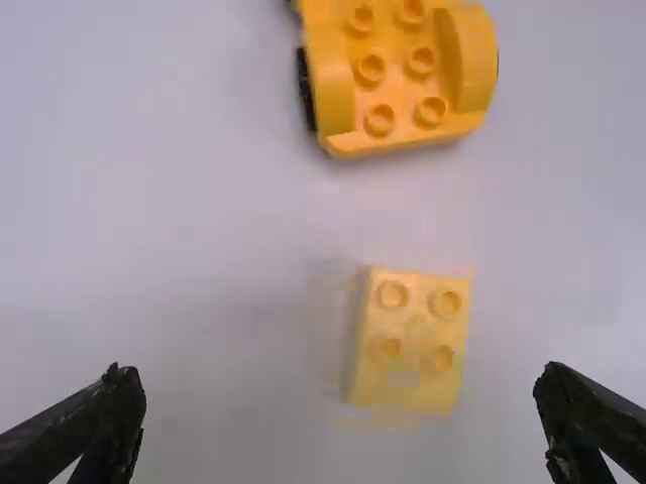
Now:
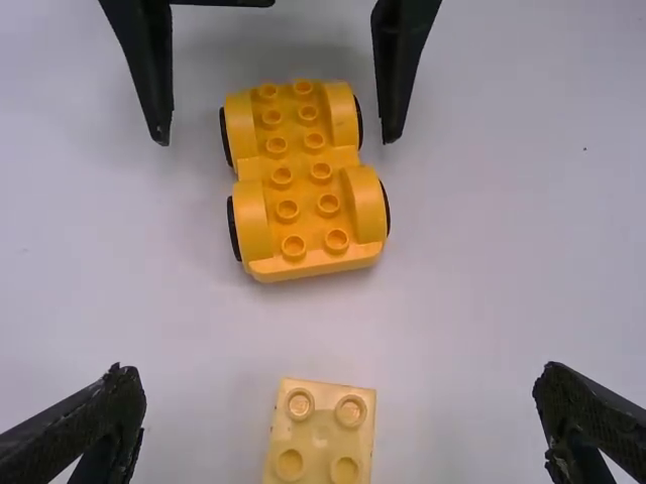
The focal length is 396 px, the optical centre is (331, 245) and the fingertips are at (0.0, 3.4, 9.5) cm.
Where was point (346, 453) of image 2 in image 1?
[442, 342]
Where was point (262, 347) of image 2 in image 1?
[339, 230]
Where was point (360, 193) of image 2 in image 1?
[469, 47]
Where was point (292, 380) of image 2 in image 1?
[383, 272]
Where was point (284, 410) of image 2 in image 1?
[376, 302]
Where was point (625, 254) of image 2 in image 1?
out of view
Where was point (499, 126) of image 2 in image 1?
out of view
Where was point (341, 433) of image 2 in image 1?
[437, 323]
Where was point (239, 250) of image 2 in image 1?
[315, 121]
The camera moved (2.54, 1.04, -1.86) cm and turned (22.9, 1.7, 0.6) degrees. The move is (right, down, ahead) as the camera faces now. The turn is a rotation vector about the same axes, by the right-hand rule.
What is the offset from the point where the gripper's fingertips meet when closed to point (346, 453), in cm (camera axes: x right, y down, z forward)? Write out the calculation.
Match in image 1: (442, 342)
Lens distortion: small
Without the rotation = (442, 342) rotated by (-22.9, -1.7, -0.6) degrees = (453, 536)
Parallax in x = 453 − 346 = 107 px
Pixels from centre = 453 − 331 = 122 px
Depth = (focal length × move right − pixels from centre × move ahead) ÷ parallax = (396 × 2.54 − 122 × (-1.86)) ÷ 107 = (1005.84 − (-226.92)) ÷ 107 = 1232.76 ÷ 107 = 11.5 cm
Right of the camera = (x − centre x) × depth ÷ focal length = (346 − 331) × 11.5 ÷ 396 = 0.4 cm
Down from the camera = (y − centre y) × depth ÷ focal length = (453 − 245) × 11.5 ÷ 396 = 6.0 cm
From the fingertips = (right, down, depth) − fingertips = (0.4, 6.0, 11.5) − (0.0, 3.4, 9.5) = (0.4, 2.6, 2.0) cm
Would closing now pinch that exact spot? no
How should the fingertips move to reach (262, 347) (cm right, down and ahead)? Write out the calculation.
Match in image 1: (339, 230)
Lens distortion: small
Without the rotation = (339, 230) rotated by (-22.9, -1.7, -0.6) degrees = (328, 395)
Parallax in x = 328 − 262 = 66 px
Pixels from centre = 328 − 331 = -3 px
Depth = (focal length × move right − pixels from centre × move ahead) ÷ parallax = (396 × 2.54 − (-3) × (-1.86)) ÷ 66 = (1005.84 − 5.58) ÷ 66 = 1000.26 ÷ 66 = 15.2 cm
Right of the camera = (x − centre x) × depth ÷ focal length = (262 − 331) × 15.2 ÷ 396 = -2.6 cm
Down from the camera = (y − centre y) × depth ÷ focal length = (347 − 245) × 15.2 ÷ 396 = 3.9 cm
From the fingertips = (right, down, depth) − fingertips = (-2.6, 3.9, 15.2) − (0.0, 3.4, 9.5) = (-2.6, 0.5, 5.7) cm
Would closing now pinch that exact spot? no
